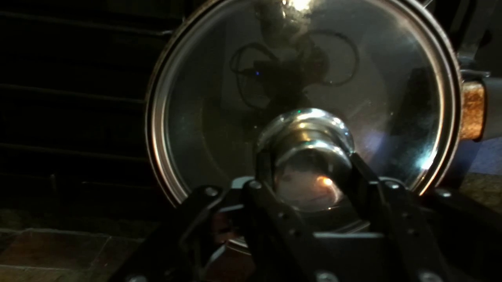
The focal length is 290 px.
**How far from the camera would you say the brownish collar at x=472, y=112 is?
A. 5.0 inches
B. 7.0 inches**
B

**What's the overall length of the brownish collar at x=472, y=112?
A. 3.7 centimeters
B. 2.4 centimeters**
A

